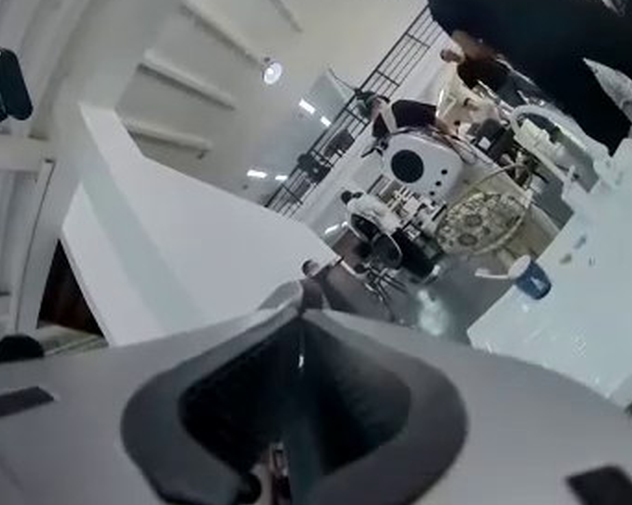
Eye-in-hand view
[INFO] pixel of the cup: x=531, y=282
